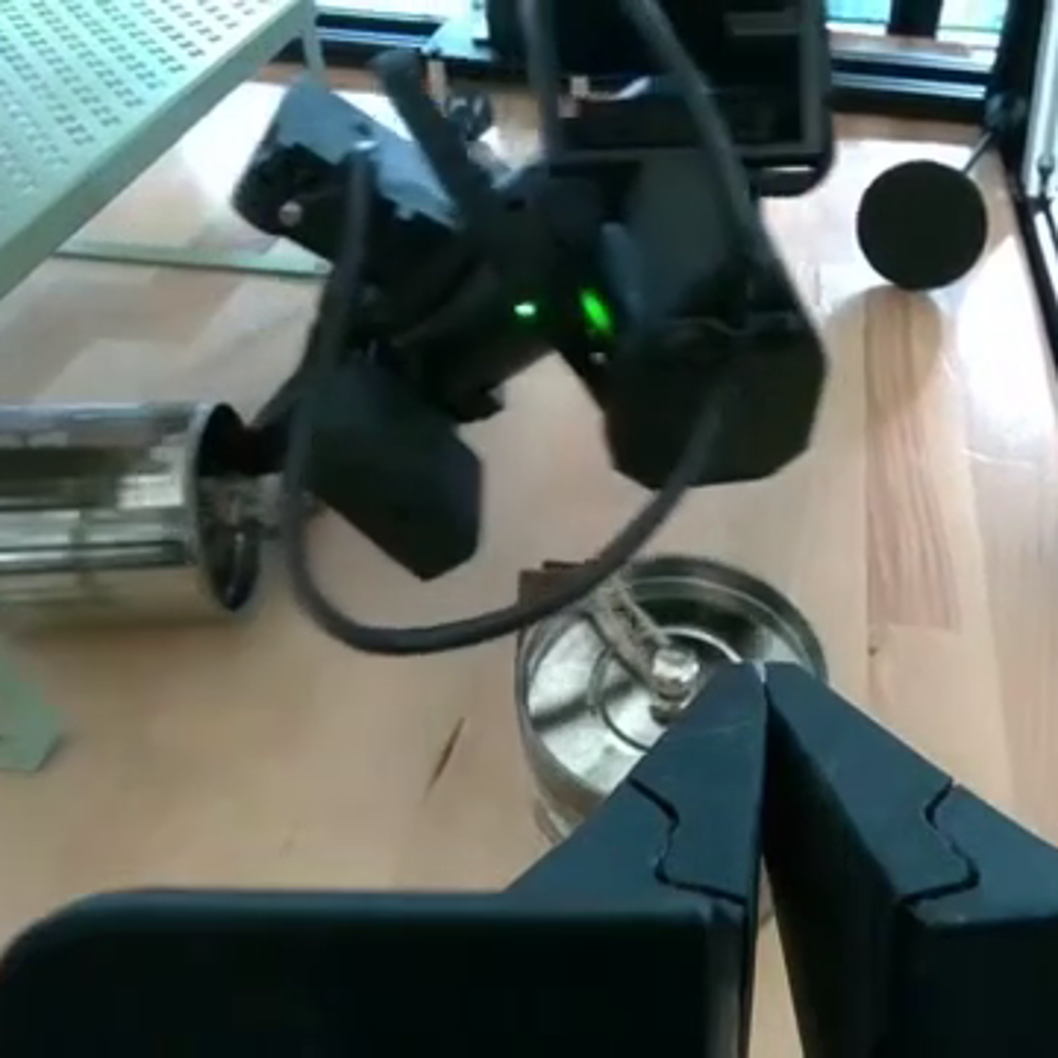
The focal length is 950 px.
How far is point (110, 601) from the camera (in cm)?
32.2
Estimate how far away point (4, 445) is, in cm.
31.4
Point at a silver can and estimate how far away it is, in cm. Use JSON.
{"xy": [77, 504], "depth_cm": 31.0}
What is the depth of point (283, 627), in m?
0.34
